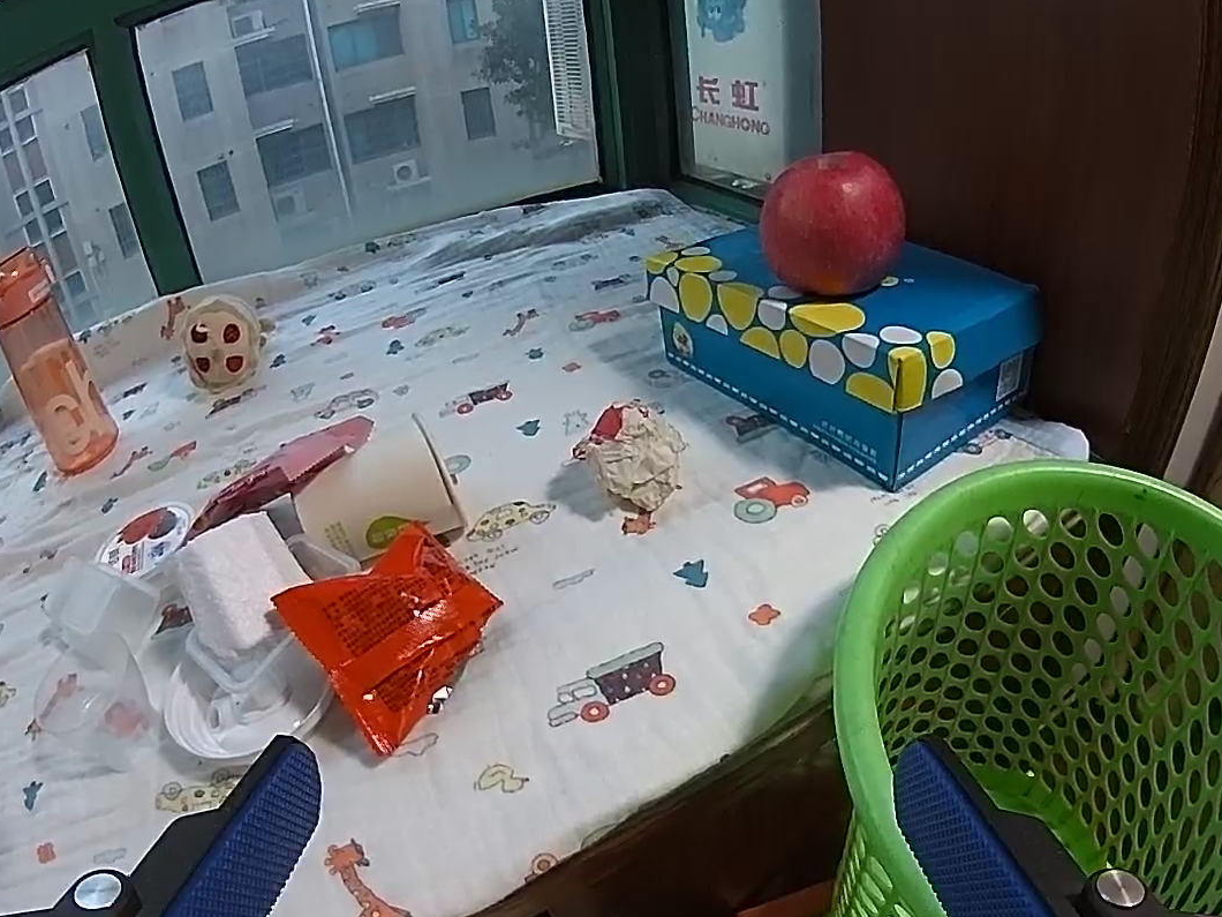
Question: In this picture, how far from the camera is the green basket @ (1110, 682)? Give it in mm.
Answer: 333 millimeters.

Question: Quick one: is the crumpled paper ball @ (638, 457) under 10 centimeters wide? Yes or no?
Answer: yes

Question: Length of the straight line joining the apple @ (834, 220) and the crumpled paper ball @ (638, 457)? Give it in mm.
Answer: Estimated: 169 millimeters.

